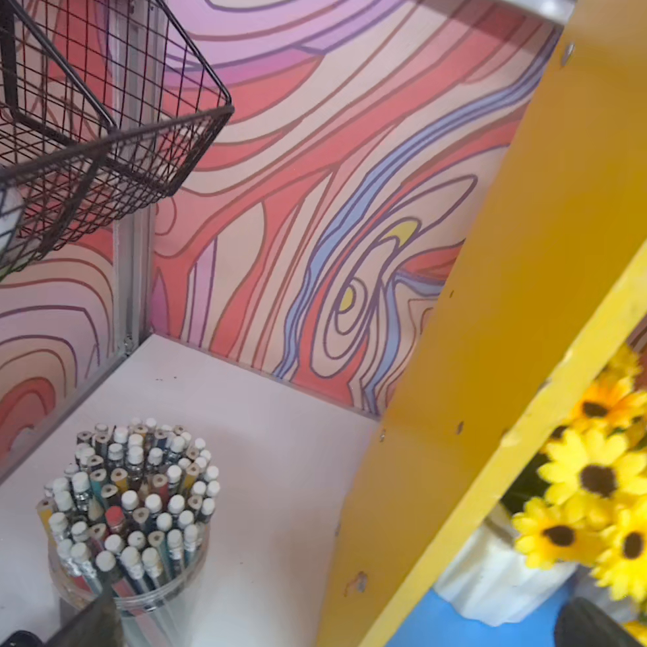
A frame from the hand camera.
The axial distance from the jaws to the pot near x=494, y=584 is 4.3 inches.
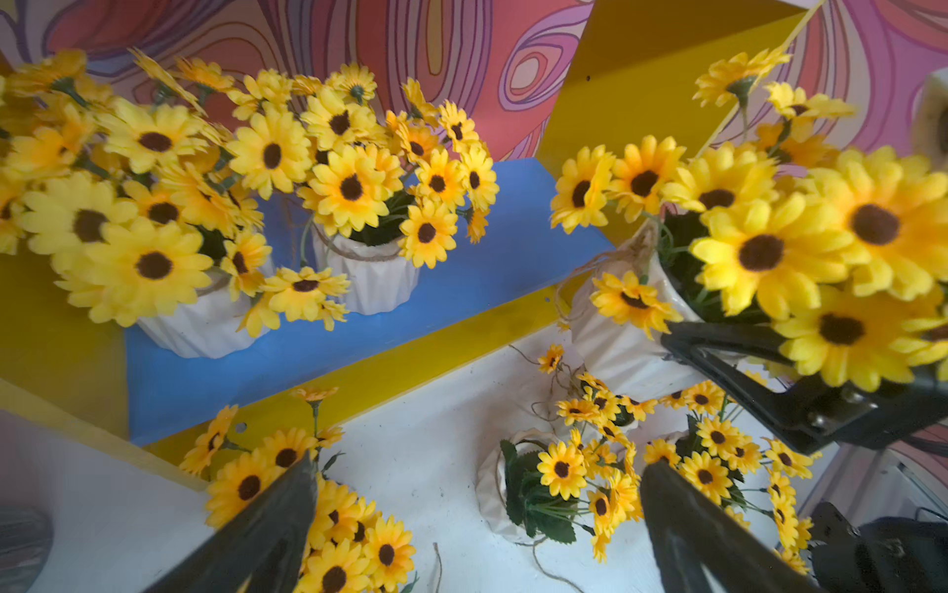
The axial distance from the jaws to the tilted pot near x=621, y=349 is 4.0 inches.
